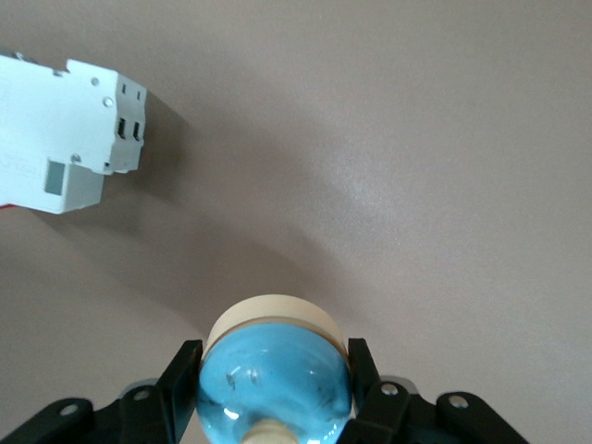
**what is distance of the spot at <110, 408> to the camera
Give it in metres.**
0.113 metres

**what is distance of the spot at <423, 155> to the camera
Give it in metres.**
0.196 metres

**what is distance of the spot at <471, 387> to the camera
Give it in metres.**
0.224 metres

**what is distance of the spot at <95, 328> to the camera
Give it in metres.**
0.202 metres

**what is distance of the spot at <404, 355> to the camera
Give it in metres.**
0.217 metres

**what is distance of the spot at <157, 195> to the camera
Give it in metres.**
0.191 metres

